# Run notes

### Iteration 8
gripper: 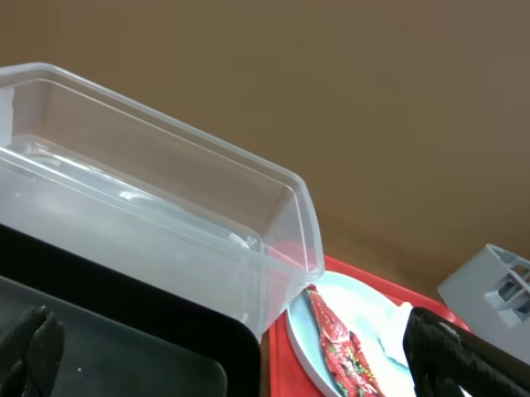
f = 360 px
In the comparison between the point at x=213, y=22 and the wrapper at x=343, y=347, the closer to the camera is the wrapper at x=343, y=347.
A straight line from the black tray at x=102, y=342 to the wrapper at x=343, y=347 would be 8.8in long.
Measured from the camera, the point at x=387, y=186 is 25.9in away.
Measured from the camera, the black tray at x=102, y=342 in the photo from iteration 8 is 9.8in away.
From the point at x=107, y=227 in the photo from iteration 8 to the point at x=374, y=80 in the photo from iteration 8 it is 18.6in.

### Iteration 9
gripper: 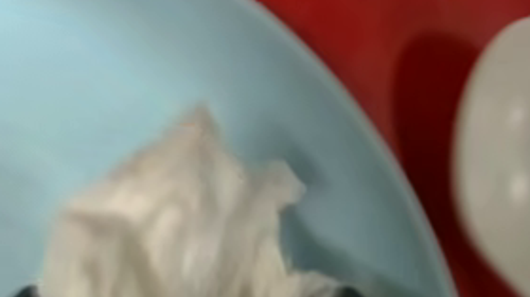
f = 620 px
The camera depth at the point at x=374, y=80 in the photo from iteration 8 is 22.4in.
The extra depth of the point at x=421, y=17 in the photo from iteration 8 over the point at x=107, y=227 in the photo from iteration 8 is 11.0in.
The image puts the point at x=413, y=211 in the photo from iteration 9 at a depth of 4.0in.
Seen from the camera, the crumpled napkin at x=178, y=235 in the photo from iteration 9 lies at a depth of 3.4in.
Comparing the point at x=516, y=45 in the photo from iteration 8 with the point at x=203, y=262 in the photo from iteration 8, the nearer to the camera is the point at x=203, y=262 in the photo from iteration 8.
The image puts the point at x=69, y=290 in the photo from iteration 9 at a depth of 3.1in.
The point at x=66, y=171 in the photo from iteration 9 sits 3.9in from the camera.
